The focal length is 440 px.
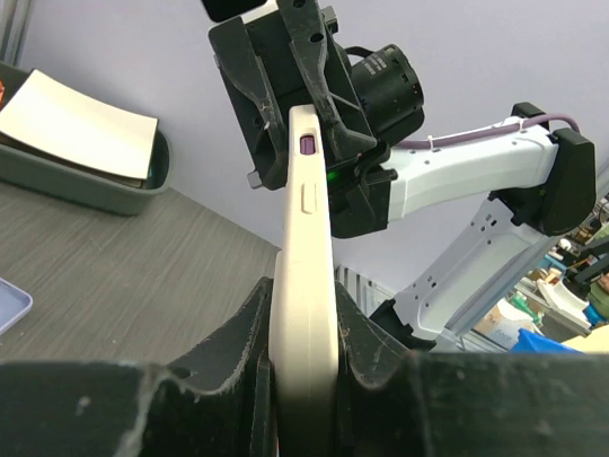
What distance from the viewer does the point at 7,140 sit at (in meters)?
0.595

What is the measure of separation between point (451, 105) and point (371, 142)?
0.583 meters

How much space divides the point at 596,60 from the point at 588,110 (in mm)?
80

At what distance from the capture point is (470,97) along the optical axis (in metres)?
0.753

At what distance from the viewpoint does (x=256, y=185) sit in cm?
26.7

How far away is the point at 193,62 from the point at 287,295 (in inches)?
30.68

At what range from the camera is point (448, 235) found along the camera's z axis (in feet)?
2.899

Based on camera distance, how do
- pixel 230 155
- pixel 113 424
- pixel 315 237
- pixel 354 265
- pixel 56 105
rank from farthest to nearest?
1. pixel 354 265
2. pixel 230 155
3. pixel 56 105
4. pixel 315 237
5. pixel 113 424

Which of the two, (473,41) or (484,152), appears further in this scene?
(473,41)

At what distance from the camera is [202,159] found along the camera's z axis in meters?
0.854

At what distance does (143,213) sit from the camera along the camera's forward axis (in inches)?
28.31

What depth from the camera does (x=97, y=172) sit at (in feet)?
2.110

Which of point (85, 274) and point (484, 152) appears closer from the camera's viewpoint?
point (484, 152)

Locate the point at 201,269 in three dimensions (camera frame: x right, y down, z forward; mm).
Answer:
(-159, 63, 684)

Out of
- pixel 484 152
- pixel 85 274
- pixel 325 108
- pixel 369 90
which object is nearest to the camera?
pixel 325 108

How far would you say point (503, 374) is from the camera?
3.3 centimetres

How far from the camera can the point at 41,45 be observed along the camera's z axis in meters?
0.789

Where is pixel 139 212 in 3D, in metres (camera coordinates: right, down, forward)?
(-0.259, -0.025, 0.698)

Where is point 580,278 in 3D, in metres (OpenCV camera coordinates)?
(0.888, 0.160, 1.398)

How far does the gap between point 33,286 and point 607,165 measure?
917 mm

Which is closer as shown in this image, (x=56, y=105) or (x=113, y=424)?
(x=113, y=424)

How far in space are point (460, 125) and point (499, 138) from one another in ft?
1.221

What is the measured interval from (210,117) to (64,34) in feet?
0.931
